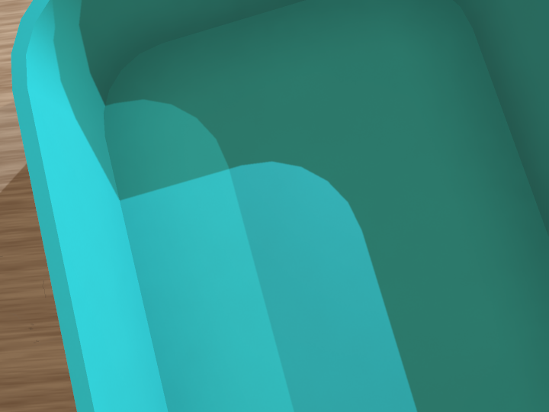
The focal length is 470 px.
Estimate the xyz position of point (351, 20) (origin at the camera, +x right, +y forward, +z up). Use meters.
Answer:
(0.040, 0.244, 0.097)

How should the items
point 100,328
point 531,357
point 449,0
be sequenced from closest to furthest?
point 100,328, point 531,357, point 449,0

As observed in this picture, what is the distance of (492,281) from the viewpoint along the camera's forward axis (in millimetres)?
222

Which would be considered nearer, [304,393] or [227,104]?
[304,393]

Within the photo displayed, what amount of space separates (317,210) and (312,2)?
0.362ft

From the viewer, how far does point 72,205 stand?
0.188 metres

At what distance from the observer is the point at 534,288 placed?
220 millimetres

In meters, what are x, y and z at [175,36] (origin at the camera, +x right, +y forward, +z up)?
(-0.052, 0.247, 0.090)

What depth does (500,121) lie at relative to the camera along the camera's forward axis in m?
0.232

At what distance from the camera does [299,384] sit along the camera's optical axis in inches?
8.76

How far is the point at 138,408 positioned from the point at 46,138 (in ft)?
0.380

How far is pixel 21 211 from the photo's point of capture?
0.247m

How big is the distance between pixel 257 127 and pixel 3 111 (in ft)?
0.461

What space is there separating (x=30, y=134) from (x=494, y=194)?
0.207 meters

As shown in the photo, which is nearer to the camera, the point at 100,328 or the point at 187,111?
the point at 100,328

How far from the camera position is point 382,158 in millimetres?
234

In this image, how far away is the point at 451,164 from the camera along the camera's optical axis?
0.757ft
